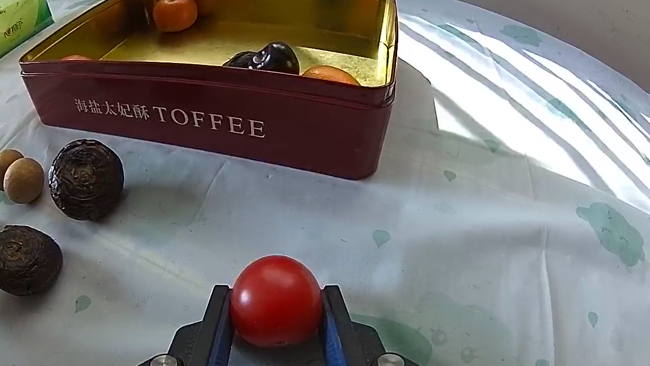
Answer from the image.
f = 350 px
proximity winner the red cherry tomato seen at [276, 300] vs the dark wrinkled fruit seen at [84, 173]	the red cherry tomato
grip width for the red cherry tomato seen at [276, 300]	0.03 meters
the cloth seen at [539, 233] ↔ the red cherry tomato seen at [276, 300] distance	0.15 meters
